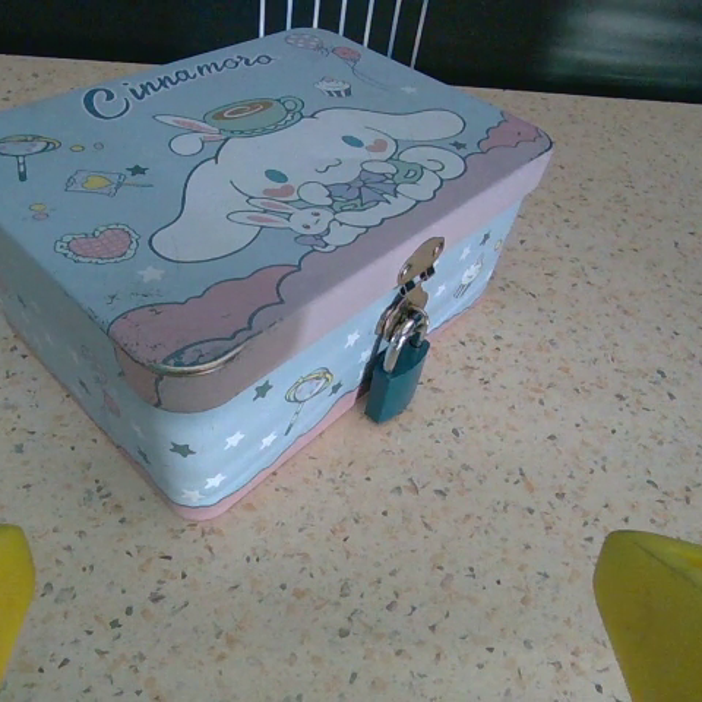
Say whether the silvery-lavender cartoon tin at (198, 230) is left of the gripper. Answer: yes
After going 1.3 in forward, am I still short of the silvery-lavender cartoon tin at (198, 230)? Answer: yes
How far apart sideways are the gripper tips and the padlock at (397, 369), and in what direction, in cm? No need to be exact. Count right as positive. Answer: 3
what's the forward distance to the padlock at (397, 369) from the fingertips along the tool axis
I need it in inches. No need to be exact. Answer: 4
